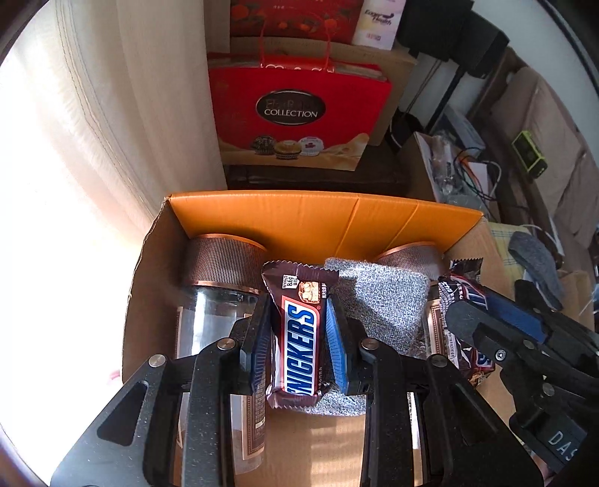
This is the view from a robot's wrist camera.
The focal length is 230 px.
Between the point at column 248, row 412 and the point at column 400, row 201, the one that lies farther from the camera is the point at column 400, row 201.
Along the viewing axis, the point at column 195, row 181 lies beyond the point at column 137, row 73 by 16.8 cm.
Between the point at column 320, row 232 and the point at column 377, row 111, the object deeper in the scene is the point at column 377, row 111.
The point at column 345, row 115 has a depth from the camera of 36.2 cm.
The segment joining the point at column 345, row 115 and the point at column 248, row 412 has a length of 42.8 cm.
